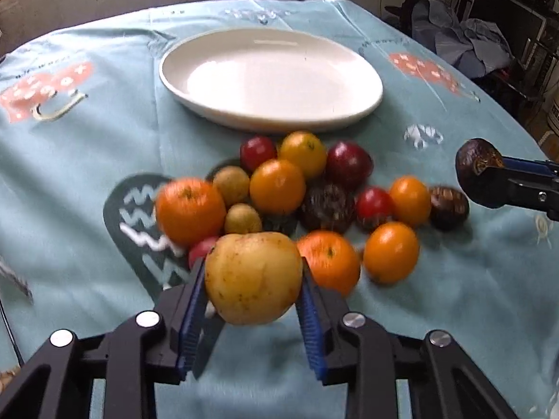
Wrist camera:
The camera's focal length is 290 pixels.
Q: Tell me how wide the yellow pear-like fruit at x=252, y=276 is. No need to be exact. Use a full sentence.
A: Side to side, the width of the yellow pear-like fruit at x=252, y=276 is about 3 centimetres.
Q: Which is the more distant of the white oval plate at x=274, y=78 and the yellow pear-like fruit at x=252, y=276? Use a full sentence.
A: In terms of distance to the camera, between the white oval plate at x=274, y=78 and the yellow pear-like fruit at x=252, y=276 the larger belongs to the white oval plate.
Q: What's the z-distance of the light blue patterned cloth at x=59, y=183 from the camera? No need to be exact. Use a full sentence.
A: The distance from the camera to the light blue patterned cloth at x=59, y=183 is 22 centimetres.
